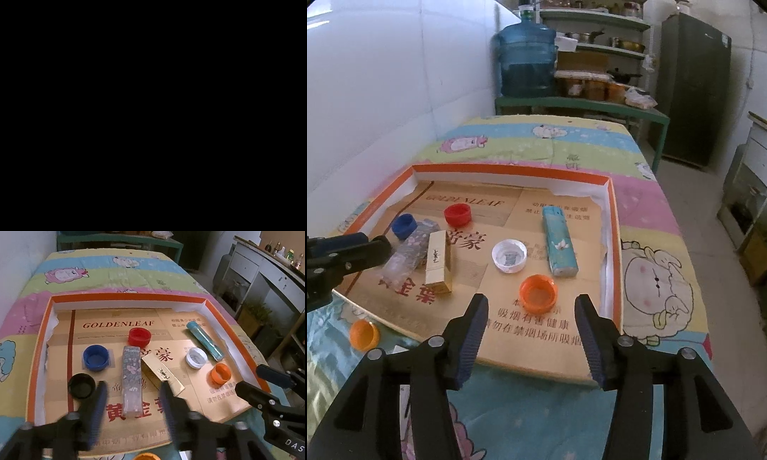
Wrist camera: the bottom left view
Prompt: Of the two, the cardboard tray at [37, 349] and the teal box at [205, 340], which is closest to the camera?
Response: the cardboard tray

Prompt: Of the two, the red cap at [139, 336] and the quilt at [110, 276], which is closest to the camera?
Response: the red cap

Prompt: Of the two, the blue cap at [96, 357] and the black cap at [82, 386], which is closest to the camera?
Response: the black cap

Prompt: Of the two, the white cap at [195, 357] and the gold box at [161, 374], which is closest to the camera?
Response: the gold box

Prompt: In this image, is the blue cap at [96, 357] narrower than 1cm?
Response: no

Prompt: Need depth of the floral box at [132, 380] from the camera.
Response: approximately 16.2cm

